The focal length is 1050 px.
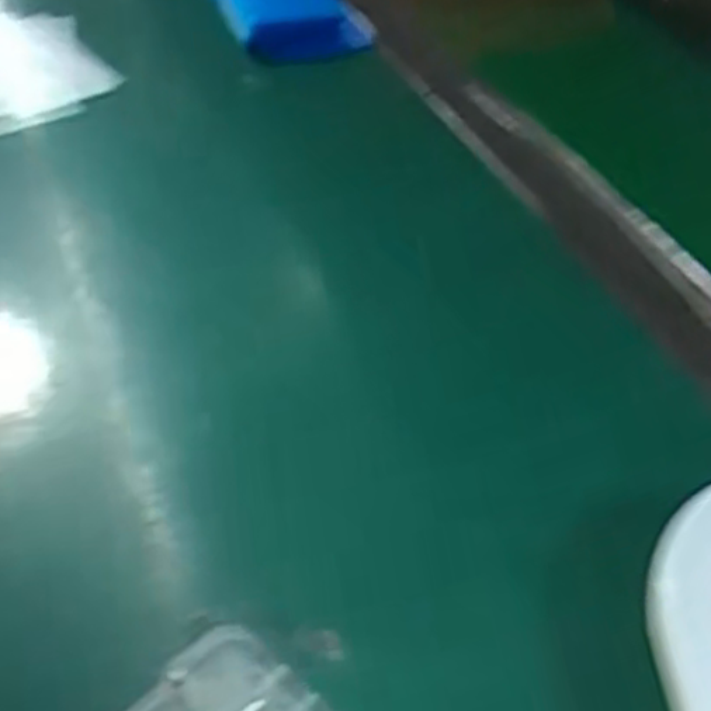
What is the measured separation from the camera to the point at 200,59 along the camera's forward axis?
25.18 inches

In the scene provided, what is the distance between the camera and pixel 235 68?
60.8cm

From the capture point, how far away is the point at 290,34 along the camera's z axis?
0.629 m

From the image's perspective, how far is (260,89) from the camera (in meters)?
0.597

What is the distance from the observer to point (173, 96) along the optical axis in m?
0.607

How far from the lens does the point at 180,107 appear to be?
606 millimetres
